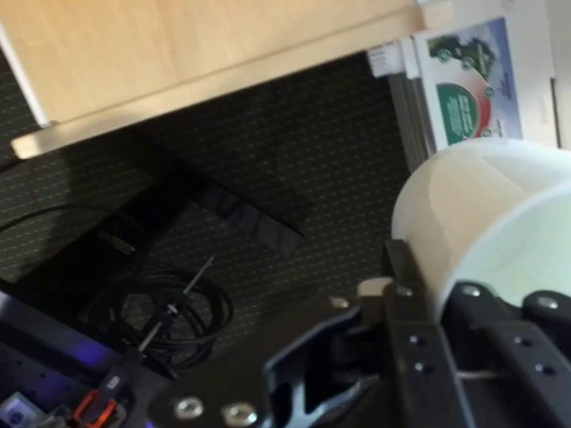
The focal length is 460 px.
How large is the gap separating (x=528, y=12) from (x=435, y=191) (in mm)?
380

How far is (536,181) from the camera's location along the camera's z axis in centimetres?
12.0

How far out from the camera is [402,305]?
0.12m

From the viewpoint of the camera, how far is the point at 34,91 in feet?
1.42

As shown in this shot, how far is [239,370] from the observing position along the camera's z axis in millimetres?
96

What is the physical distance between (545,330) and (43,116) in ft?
1.47

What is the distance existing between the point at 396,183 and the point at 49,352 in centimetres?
85.3

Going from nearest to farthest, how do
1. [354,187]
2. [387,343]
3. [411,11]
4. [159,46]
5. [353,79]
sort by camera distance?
[387,343] → [411,11] → [159,46] → [353,79] → [354,187]

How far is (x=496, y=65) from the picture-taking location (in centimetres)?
44.7

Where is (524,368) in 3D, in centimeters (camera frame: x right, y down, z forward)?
(4.6, 3.0, 8.4)

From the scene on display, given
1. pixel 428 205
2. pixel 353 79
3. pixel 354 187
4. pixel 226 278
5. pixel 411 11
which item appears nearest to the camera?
pixel 428 205

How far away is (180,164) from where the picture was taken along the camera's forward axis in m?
1.24

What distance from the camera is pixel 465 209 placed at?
0.13 m

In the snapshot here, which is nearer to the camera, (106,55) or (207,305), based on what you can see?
(106,55)

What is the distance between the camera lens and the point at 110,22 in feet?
1.32

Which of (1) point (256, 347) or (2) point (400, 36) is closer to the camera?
(1) point (256, 347)

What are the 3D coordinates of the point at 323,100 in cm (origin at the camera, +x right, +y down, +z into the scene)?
(9.4, -27.7, 112.3)

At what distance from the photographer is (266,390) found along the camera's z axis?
92mm

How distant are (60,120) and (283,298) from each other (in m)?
0.99

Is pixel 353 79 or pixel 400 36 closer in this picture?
pixel 400 36

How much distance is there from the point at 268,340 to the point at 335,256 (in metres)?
1.19

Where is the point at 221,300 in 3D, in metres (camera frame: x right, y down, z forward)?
(-0.183, 0.251, 1.354)

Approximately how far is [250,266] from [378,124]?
53.2 centimetres
